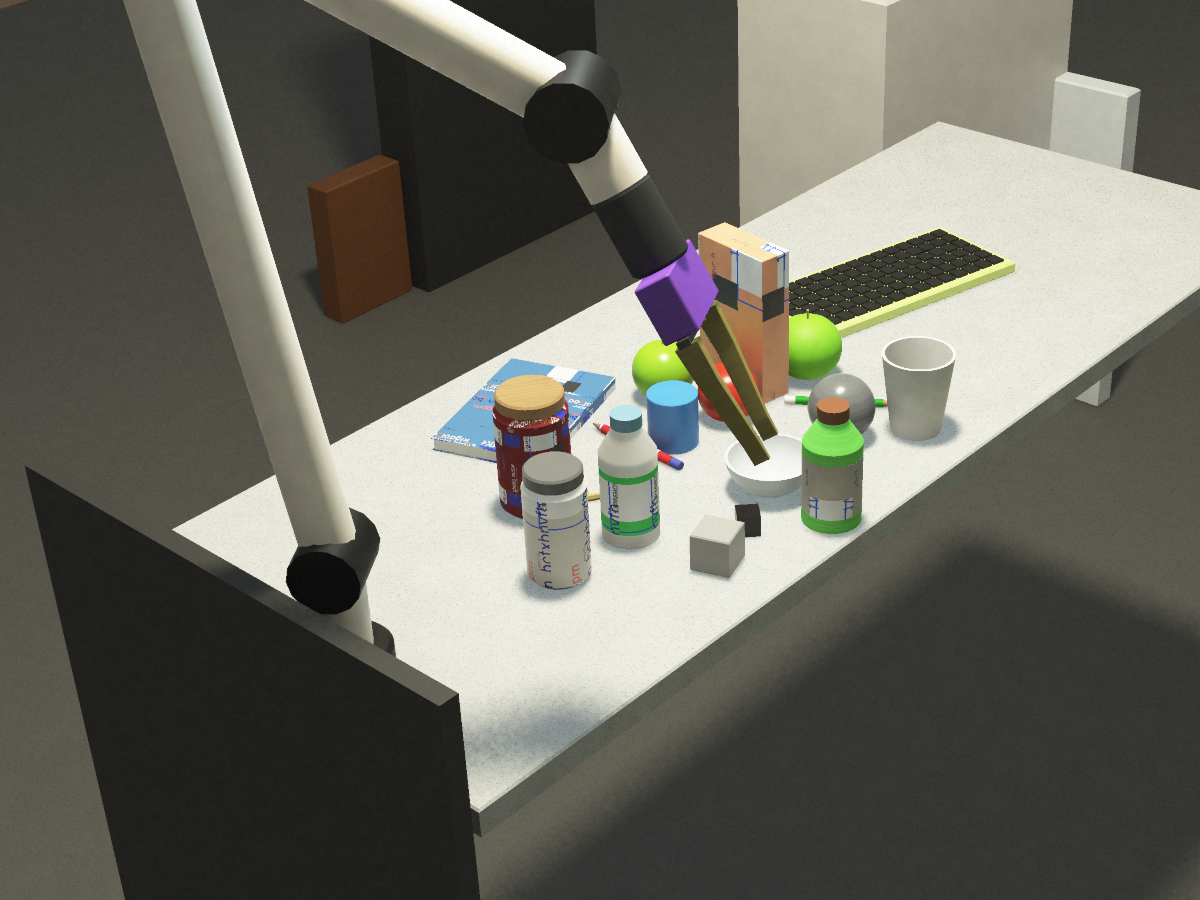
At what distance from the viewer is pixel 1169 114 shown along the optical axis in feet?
16.56

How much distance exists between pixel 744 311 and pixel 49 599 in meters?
1.80

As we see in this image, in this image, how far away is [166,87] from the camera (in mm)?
1415

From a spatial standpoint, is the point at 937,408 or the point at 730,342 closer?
the point at 730,342

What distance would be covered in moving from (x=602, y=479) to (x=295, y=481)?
35.4 centimetres

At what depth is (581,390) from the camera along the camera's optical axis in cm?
209.2

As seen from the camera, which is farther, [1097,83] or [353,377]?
[353,377]

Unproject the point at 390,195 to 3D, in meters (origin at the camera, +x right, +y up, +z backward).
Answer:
(-0.451, 0.548, -4.228)

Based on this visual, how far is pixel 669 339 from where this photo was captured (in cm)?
145.8

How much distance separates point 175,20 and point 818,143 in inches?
79.87

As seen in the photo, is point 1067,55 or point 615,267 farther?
point 615,267

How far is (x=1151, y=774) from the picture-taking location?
2.89 m

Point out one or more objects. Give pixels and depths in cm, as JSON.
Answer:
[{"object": "bottle", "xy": [832, 470], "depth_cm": 182.5}, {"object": "jar", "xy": [556, 520], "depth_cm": 175.8}]

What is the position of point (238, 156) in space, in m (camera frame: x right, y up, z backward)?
(-0.269, 0.218, -1.459)

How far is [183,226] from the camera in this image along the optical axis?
15.518 ft

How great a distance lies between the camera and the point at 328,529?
1603 millimetres

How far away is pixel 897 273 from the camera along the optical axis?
2291 mm

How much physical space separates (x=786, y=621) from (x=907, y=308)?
3.635 feet
